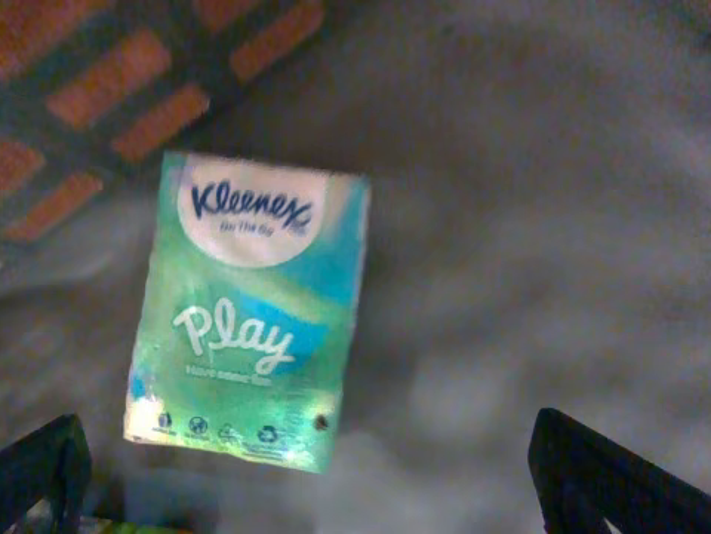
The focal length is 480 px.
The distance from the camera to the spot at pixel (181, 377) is 14.1 cm.
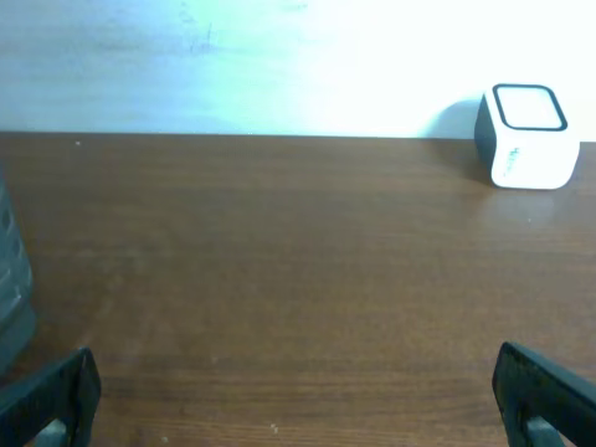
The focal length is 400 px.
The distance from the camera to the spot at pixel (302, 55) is 54.0 cm.
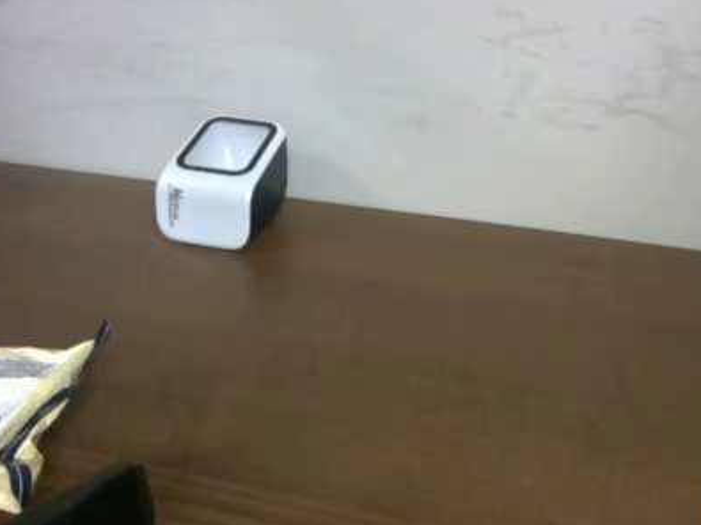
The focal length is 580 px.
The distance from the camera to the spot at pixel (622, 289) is 50.3 cm.
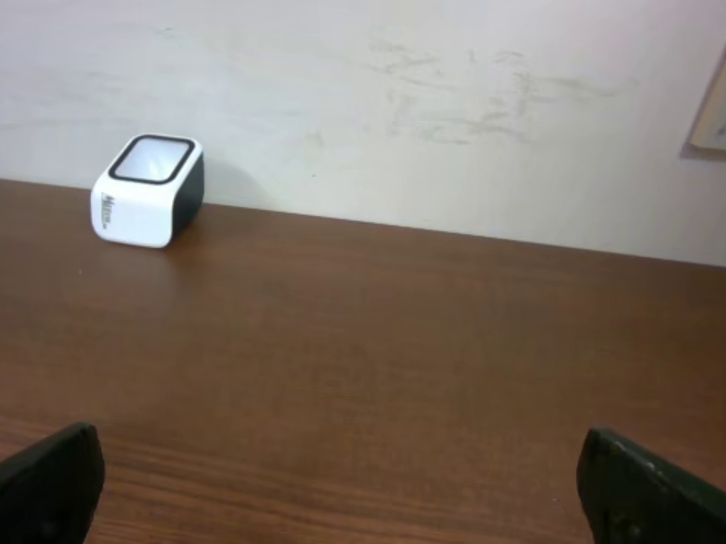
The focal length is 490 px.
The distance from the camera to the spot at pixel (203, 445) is 30.2 cm.
